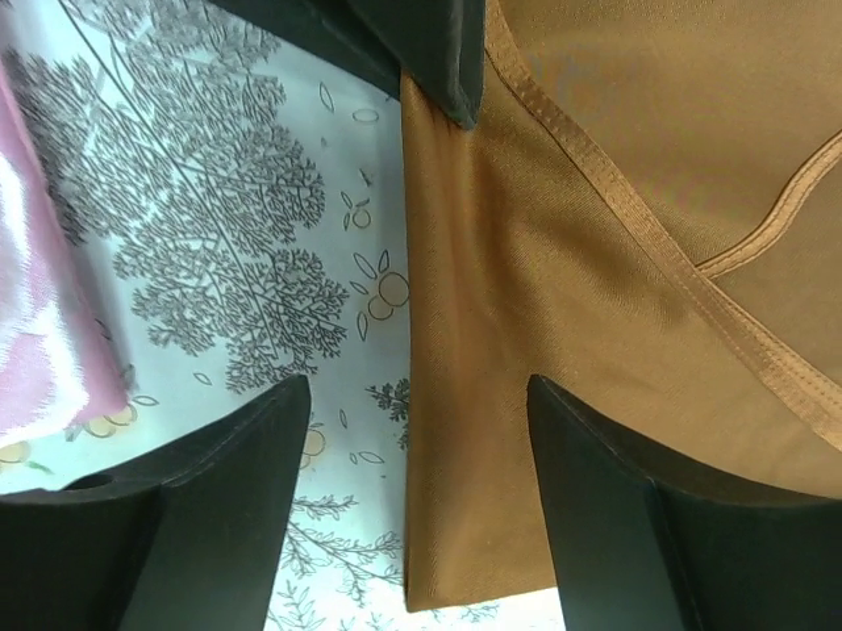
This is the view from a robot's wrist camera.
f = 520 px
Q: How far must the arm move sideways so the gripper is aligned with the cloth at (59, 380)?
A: Left: 9.9 cm
